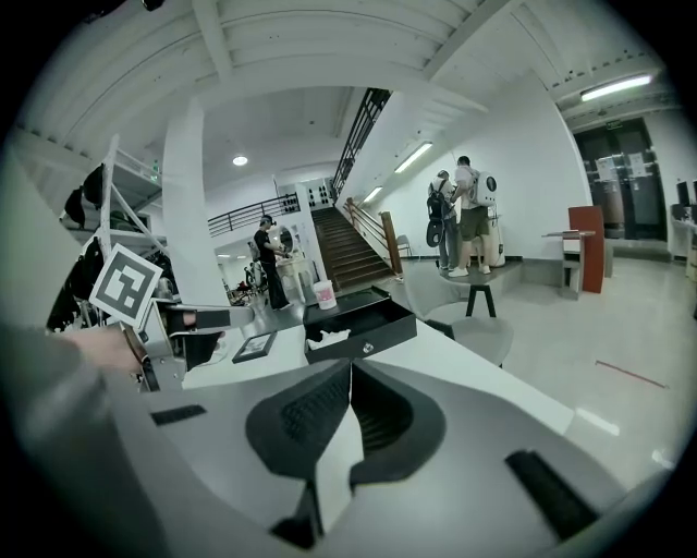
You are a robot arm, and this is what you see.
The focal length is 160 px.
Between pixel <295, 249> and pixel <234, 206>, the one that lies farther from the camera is pixel <234, 206>.
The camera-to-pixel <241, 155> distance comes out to 4.81m.
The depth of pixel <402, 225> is 4.81m.
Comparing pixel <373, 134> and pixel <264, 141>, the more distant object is pixel <264, 141>.
